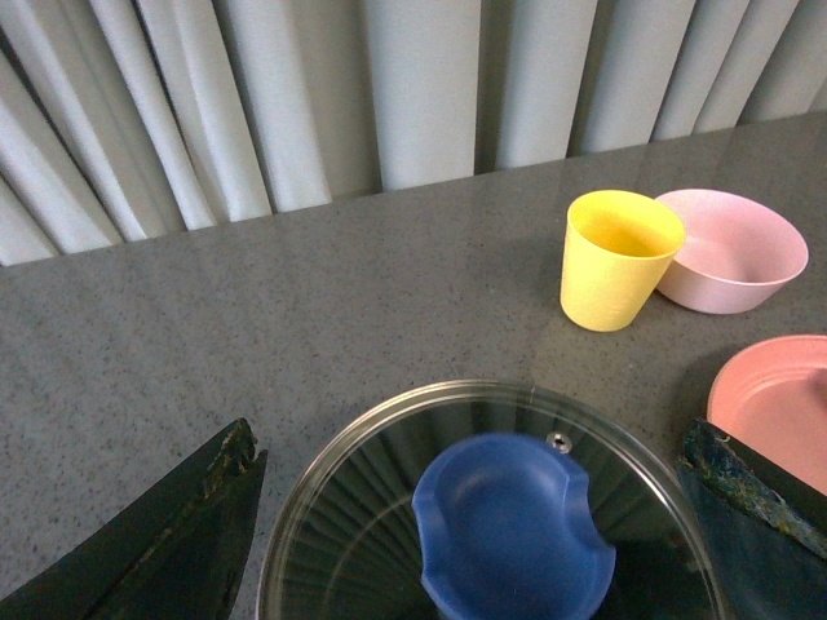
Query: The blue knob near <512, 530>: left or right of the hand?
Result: Right.
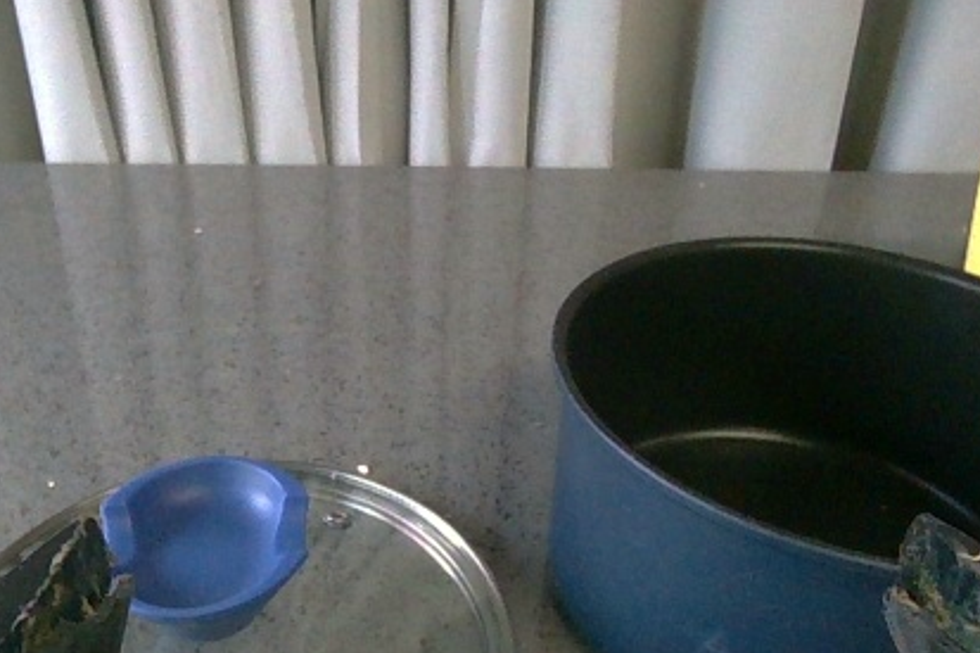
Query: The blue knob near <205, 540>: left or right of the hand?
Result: Left.
